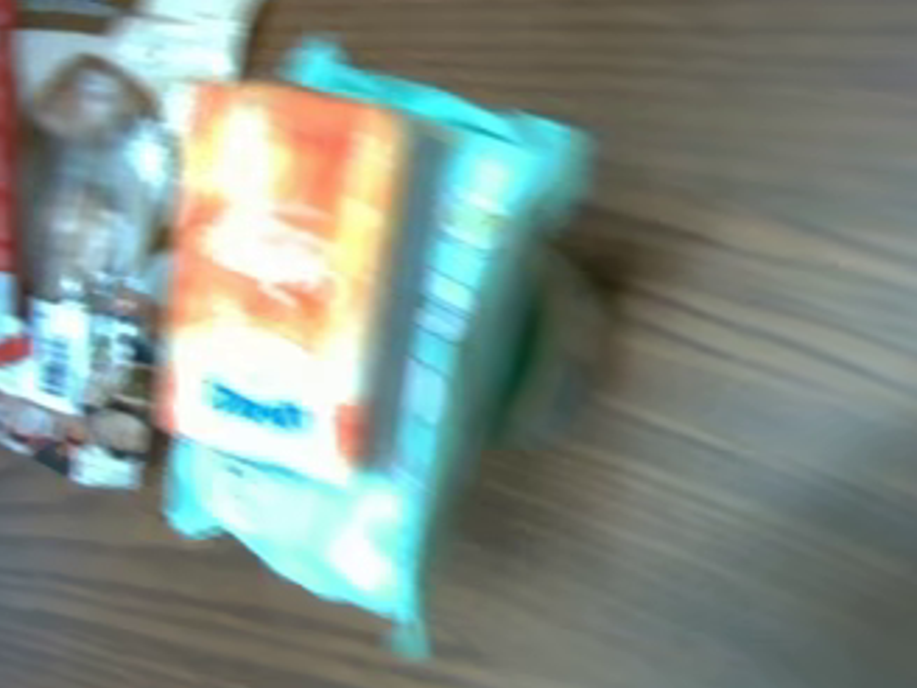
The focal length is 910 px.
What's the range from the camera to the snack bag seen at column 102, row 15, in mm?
346
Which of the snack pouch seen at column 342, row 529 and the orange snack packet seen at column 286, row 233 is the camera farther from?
snack pouch
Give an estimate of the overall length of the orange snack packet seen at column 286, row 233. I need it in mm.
76
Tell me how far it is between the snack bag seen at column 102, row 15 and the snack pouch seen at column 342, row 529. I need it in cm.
25.7
